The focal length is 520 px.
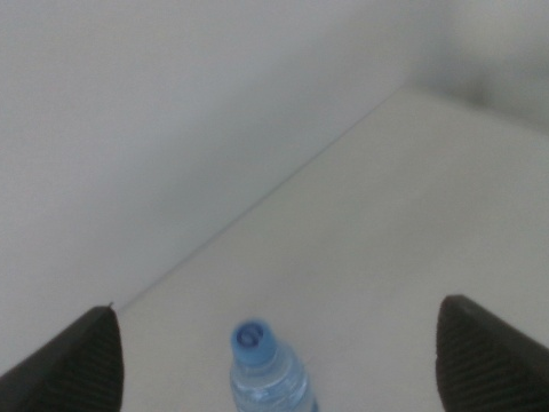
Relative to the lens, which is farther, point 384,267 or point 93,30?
point 384,267

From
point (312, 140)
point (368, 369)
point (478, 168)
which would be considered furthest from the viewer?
point (312, 140)

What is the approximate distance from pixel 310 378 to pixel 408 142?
377 millimetres

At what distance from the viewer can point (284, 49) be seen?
2.082ft

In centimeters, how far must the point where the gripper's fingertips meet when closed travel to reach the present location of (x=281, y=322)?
48.4

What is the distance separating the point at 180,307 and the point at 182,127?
221 mm

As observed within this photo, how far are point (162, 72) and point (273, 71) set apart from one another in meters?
0.165

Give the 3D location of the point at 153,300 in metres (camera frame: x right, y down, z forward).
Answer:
(-0.152, 0.119, 0.652)

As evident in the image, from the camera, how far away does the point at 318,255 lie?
25.41 inches

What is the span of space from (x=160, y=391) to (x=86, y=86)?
328 mm

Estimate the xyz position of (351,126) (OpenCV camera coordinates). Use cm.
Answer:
(12.1, -12.5, 81.5)

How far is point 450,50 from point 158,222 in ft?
1.993

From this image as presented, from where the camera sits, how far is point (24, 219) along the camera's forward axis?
47.9 centimetres

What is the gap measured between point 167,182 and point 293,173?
0.738ft

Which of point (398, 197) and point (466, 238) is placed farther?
point (398, 197)

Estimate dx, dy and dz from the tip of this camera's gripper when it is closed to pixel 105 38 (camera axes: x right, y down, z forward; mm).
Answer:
(-152, -181, 341)

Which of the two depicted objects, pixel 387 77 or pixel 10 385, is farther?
pixel 387 77

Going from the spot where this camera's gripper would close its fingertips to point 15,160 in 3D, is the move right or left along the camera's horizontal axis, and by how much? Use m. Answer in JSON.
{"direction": "left", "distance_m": 0.227}

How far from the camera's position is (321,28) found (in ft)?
2.196

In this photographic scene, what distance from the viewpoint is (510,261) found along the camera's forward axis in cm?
57.8

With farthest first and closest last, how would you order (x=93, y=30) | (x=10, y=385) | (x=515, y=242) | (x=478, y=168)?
1. (x=478, y=168)
2. (x=515, y=242)
3. (x=93, y=30)
4. (x=10, y=385)

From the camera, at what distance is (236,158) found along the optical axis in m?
0.655

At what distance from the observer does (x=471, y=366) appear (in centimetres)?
10.2

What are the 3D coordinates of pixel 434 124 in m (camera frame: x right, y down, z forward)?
(0.233, -0.120, 0.766)

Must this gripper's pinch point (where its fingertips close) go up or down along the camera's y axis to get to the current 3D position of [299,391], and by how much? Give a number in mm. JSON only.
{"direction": "down", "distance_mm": 125}

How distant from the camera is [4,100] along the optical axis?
1.374 ft

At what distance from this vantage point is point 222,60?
0.571 metres
